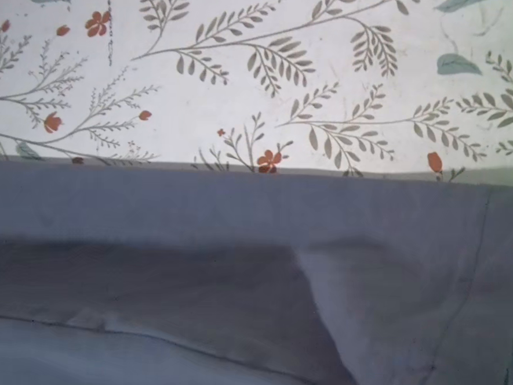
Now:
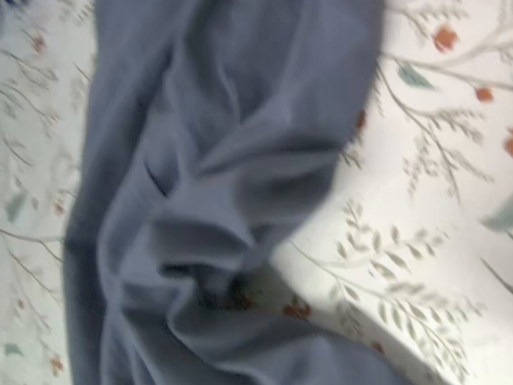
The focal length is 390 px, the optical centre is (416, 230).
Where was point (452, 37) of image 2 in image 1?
[57, 122]
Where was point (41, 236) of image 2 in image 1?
out of view
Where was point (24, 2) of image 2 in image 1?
out of view
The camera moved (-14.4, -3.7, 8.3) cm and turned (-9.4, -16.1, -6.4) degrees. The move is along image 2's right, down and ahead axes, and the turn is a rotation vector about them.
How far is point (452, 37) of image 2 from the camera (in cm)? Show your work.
In image 1: (57, 122)
Lens distortion: small, but non-square pixels can throw off triangulation
Depth by eye ≈ 17.2 cm
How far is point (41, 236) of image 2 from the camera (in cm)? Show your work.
In image 1: out of view, so can't triangulate
Depth by eye ≈ 28.9 cm
